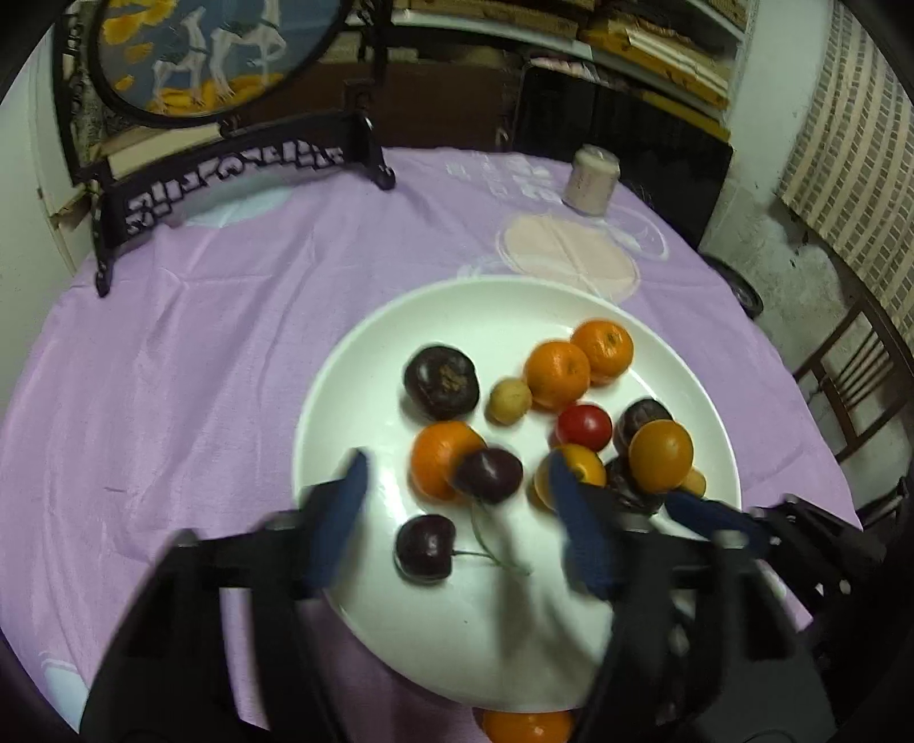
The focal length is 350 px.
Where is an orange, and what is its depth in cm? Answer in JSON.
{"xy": [557, 370], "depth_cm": 18.8}
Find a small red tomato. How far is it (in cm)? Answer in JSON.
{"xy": [585, 424], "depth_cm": 17.6}
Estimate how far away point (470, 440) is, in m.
0.156
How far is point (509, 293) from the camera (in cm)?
23.9
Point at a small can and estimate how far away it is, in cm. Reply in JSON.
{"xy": [594, 174], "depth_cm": 38.2}
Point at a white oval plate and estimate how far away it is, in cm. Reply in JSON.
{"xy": [490, 638], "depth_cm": 12.4}
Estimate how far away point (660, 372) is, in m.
0.222
